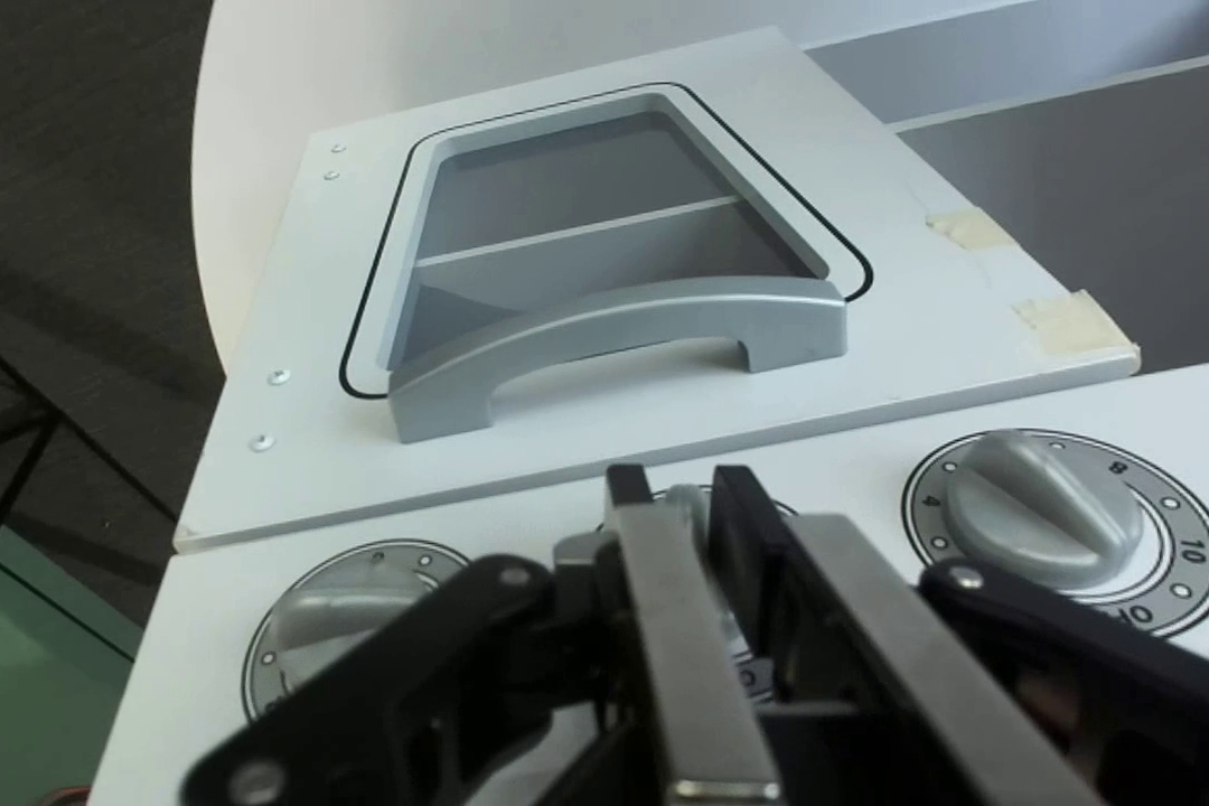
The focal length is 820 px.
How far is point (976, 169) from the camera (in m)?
0.348
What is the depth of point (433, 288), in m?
0.329
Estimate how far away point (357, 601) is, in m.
0.171
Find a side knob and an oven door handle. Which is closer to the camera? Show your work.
Side knob: at (338, 610), depth: about 17.1 cm
Oven door handle: at (616, 326), depth: about 21.0 cm
Compare the depths: 17.1 < 21.0
Closer: side knob
